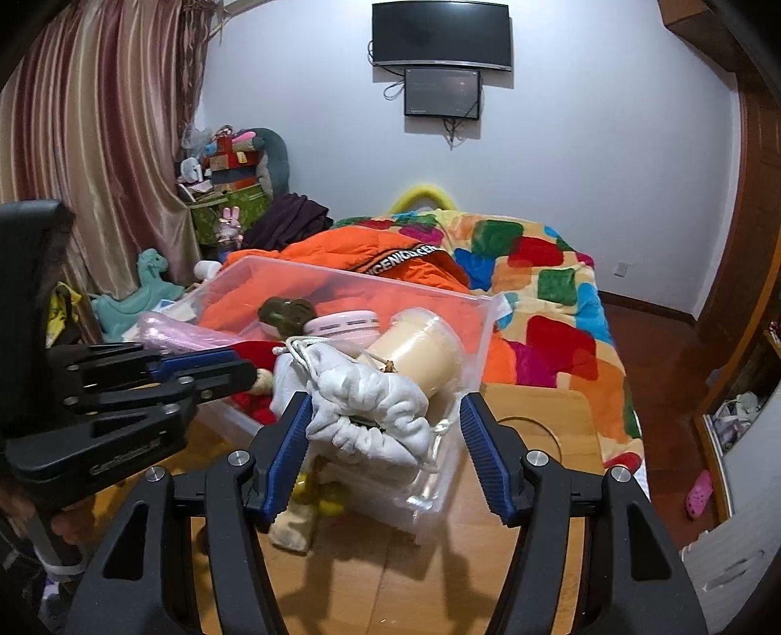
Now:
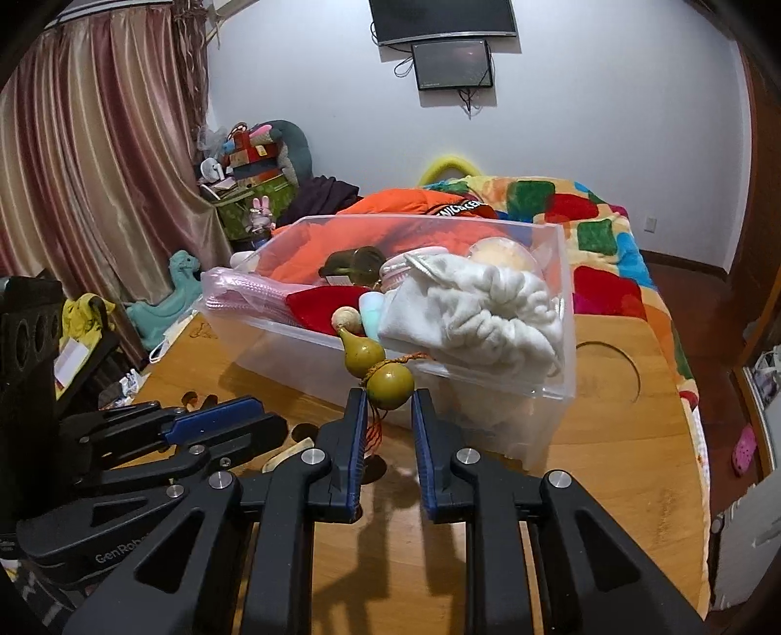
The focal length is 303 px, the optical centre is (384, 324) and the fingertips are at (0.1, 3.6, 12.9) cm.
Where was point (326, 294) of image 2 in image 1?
[247, 351]
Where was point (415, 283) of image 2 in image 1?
[295, 373]
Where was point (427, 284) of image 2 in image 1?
[306, 376]
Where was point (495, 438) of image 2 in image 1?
[381, 516]
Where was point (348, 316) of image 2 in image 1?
[260, 381]
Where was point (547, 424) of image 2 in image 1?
[421, 521]
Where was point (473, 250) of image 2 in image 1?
[393, 321]
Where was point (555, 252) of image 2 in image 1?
[481, 325]
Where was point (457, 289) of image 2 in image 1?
[319, 393]
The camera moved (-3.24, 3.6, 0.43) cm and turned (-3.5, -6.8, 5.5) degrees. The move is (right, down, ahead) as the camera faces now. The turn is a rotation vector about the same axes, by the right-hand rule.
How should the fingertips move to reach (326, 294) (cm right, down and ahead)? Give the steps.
In image 1: (247, 351)
Lens distortion: too large to triangulate
Depth ≈ 20.7 cm
Right of the camera = (x − centre x) × depth ÷ focal length = (326 − 384) × 20.7 ÷ 303 = -4.0 cm
Down from the camera = (y − centre y) × depth ÷ focal length = (294 − 324) × 20.7 ÷ 303 = -2.0 cm
Offset = (right, down, depth) − fingertips = (-4.0, -2.0, 20.7) − (0.1, 3.6, 12.9) = (-4.1, -5.6, 7.8) cm
If I closed now, would that point be between the fingertips? no
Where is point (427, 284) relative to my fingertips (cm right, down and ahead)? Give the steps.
In image 1: (306, 376)
Lens distortion: small
With the camera's turn undone = (306, 376) rotated by (3.5, 6.8, -5.5) degrees = (348, 361)
Parallax in x = 348 − 427 = -79 px
Pixels from centre = 348 − 384 = -36 px
Depth = (focal length × move right − pixels from centre × move ahead) ÷ parallax = (303 × (-3.24) − (-36) × 0.43) ÷ (-79) = (-981.72 − (-15.48)) ÷ (-79) = -966.24 ÷ (-79) = 12.2 cm
Right of the camera = (x − centre x) × depth ÷ focal length = (427 − 384) × 12.2 ÷ 303 = 1.7 cm
Down from the camera = (y − centre y) × depth ÷ focal length = (284 − 324) × 12.2 ÷ 303 = -1.6 cm
Offset = (right, down, depth) − fingertips = (1.7, -1.6, 12.2) − (0.1, 3.6, 12.9) = (1.6, -5.2, -0.7) cm
If I closed now, would that point be between the fingertips? no
